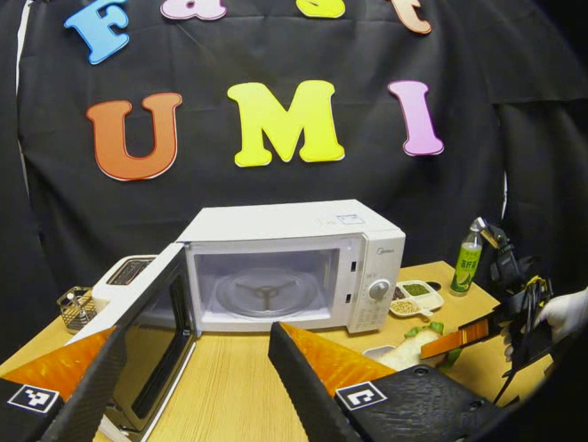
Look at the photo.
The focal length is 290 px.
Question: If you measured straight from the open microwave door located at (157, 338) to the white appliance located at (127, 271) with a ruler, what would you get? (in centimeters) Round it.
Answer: 23 centimeters

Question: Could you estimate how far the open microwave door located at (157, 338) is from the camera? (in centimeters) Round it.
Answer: 33 centimeters

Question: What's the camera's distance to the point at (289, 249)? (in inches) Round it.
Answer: 18 inches

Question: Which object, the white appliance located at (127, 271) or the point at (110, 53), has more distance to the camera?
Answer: The point at (110, 53)

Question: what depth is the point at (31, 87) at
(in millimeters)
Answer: 523 millimeters

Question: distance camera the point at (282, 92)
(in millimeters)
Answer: 785 millimeters

